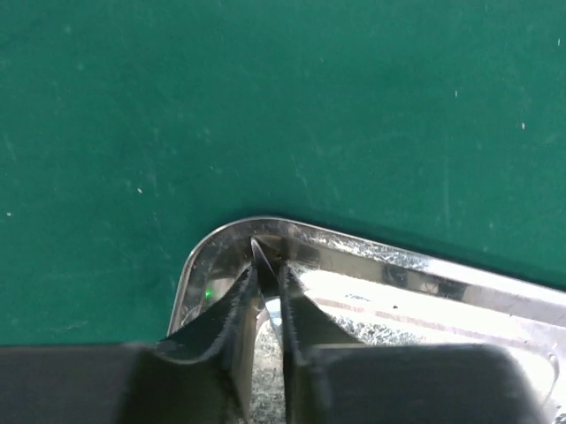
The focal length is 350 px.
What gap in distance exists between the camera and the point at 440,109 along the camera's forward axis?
137mm

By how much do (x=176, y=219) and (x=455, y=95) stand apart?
12.2 cm

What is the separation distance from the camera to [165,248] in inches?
5.60

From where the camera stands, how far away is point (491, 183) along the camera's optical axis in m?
0.15

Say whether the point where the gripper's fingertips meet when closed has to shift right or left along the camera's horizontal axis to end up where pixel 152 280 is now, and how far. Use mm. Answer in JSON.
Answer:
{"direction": "left", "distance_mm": 50}

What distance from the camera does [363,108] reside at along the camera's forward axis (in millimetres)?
134

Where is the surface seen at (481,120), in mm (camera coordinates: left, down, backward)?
(-79, -39, -140)

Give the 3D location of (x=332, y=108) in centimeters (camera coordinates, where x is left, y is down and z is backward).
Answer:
(-1.7, -4.1, -13.3)

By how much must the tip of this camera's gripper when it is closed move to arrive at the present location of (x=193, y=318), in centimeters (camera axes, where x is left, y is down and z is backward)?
(3.3, 2.0, 0.0)

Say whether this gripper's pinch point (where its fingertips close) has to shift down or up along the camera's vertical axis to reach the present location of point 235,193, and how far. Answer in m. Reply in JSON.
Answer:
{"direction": "up", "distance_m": 0.033}

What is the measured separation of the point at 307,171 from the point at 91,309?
0.359 ft

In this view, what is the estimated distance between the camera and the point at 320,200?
0.14m

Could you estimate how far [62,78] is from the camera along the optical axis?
12.1 centimetres

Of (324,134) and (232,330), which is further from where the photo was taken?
(324,134)

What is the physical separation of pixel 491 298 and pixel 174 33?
179 mm

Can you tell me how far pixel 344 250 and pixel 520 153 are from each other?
0.09 metres

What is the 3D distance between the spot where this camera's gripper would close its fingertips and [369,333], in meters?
0.06

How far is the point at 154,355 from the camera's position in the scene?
0.03 metres

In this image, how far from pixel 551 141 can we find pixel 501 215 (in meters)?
0.04

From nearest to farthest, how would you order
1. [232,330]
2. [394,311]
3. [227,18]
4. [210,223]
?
[232,330] < [227,18] < [210,223] < [394,311]

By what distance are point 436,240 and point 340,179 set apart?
0.175 ft

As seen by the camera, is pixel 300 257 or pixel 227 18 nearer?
pixel 227 18

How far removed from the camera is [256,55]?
0.12 meters

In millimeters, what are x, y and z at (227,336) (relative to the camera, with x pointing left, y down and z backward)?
(14, 28, -78)

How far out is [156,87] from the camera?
125 mm

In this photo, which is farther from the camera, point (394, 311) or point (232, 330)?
point (394, 311)

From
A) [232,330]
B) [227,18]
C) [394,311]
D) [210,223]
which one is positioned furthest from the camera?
[394,311]
